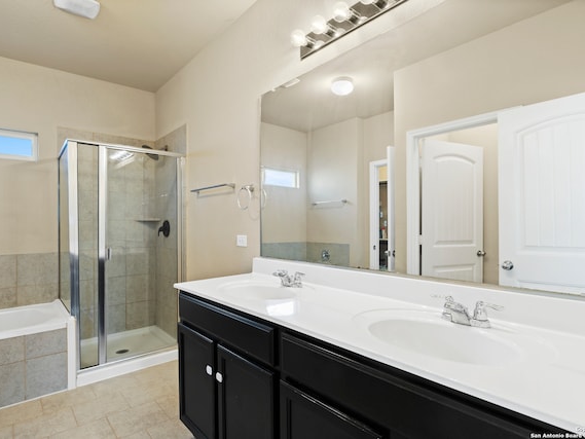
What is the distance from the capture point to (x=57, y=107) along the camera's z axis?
321cm

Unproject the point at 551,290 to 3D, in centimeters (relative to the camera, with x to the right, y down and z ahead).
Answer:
(84, 23, 106)

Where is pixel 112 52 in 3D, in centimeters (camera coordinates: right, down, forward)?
(-160, -148, 289)

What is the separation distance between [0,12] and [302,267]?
2.82 meters

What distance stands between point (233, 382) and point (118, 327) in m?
2.09

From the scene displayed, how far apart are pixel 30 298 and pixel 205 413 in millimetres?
2515

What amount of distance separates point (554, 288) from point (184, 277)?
2.86 meters

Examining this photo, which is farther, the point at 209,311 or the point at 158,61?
the point at 158,61

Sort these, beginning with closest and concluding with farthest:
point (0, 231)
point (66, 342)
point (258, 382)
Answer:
1. point (258, 382)
2. point (66, 342)
3. point (0, 231)

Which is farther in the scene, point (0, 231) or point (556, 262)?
point (0, 231)

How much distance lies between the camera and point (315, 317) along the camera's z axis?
1.21m

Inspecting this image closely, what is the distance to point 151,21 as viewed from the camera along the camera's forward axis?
8.03 feet

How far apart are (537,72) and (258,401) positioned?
1536mm

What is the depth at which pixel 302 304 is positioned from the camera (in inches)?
55.2

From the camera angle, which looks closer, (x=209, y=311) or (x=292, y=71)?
(x=209, y=311)

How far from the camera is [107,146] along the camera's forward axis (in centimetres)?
276

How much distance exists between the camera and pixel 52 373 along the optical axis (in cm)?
240

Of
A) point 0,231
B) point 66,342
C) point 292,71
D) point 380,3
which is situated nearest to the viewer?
point 380,3

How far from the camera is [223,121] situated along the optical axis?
2644mm

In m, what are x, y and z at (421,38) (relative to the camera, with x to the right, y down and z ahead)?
(0.55, -0.78, 1.41)

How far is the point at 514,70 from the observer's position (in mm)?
1126

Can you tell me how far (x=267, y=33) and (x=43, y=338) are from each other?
2.70m

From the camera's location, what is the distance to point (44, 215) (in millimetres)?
3150
